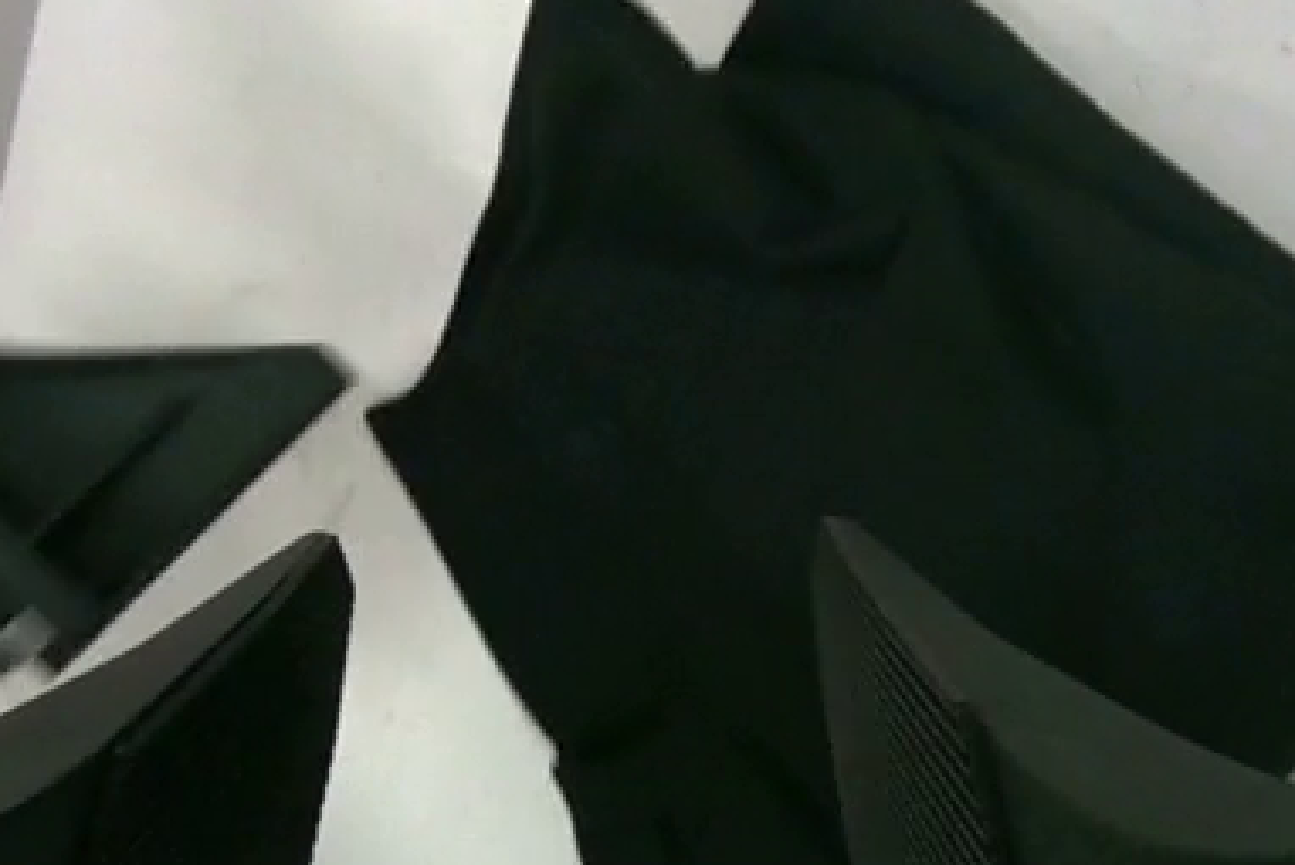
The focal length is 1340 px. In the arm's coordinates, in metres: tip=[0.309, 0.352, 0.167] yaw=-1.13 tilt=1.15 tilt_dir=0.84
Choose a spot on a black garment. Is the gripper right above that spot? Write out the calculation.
Black garment: at (862, 273)
Where the gripper would land: (1099, 549)
Offset right in the image ≈ -0.048 m
Offset up in the image ≈ 0.060 m
Image right, in the arm's axes = (cos(yaw), sin(yaw)) = (cos(-1.13), sin(-1.13)) = (0.427, -0.904)
Image up, in the arm's axes = (-sin(yaw), cos(yaw)) = (0.904, 0.427)
Move = offset right * image right + offset up * image up = -0.048 * (0.427, -0.904) + 0.060 * (0.904, 0.427) = (0.034, 0.069) m
Target = tip + move = (0.309, 0.352) + (0.034, 0.069) = (0.343, 0.421) m
Length of the move = sqrt(0.034^2 + 0.069^2) = 0.077 m
Lined up (within 0.02 m)? 0.077 >= 0.02, so no
